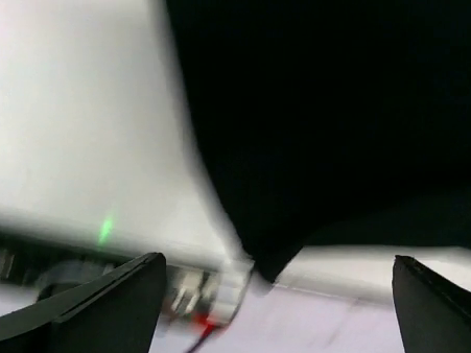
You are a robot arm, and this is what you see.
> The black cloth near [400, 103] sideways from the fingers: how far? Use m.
0.060m to the right or so.
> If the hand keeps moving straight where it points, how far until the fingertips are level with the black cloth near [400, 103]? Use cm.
It's 9.4cm.
